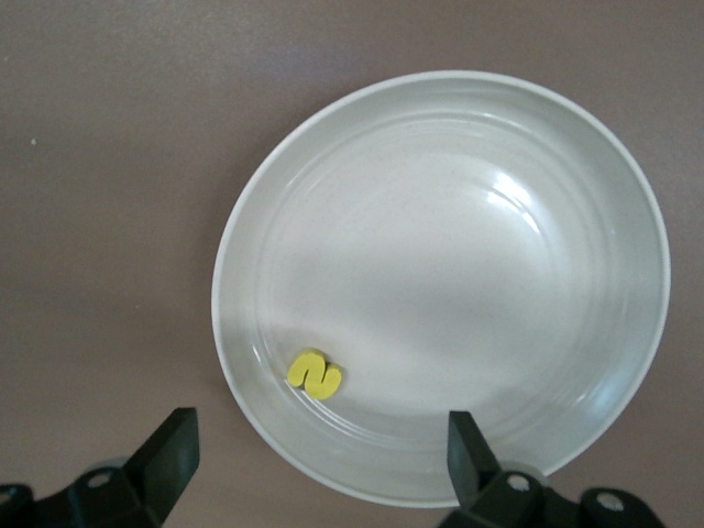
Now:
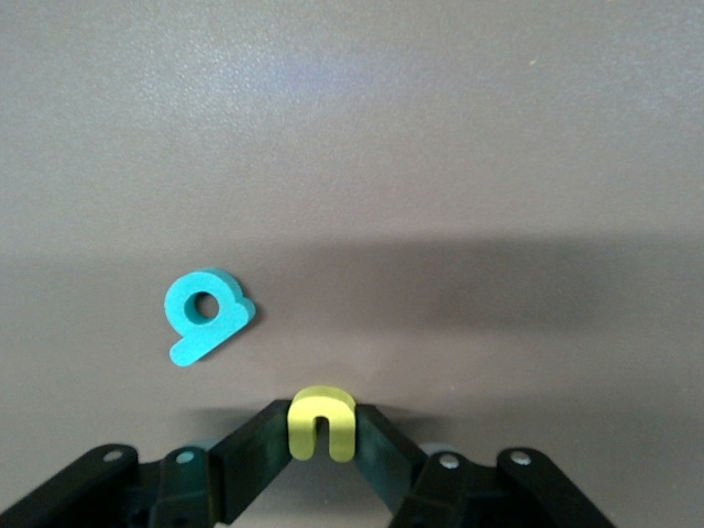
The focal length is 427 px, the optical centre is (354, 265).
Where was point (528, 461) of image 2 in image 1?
on the gripper
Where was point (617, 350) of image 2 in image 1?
[21, 374]
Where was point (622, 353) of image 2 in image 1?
[23, 377]
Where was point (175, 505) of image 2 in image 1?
on the gripper
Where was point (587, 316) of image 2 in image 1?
[2, 348]
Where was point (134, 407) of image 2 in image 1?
out of view
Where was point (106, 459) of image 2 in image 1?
on the gripper
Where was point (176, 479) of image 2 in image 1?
on the gripper
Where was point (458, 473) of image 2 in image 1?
on the gripper
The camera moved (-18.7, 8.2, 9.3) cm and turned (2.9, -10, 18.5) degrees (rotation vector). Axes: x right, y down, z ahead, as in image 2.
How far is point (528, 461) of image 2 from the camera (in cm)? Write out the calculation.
Same point in image 1: it moves with the camera, so can't triangulate
Depth ~ 10.0 cm
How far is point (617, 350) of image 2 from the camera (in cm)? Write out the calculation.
Same point in image 1: (21, 374)
Lens distortion: small
Corrected for the turn = (21, 374) rotated by (-2.9, 10, -18.5) degrees = (170, 466)
Shift in x = 170 - 617 = -447 px
Pixels from centre = 170 - 354 = -184 px
Depth = (focal length * move right - pixels from centre * move ahead) / shift = (427 * (-18.7) - (-184) * 9.3) / (-447) = (-7984.9 - (-1711.2)) / (-447) = -6273.7 / (-447) = 14.0 cm
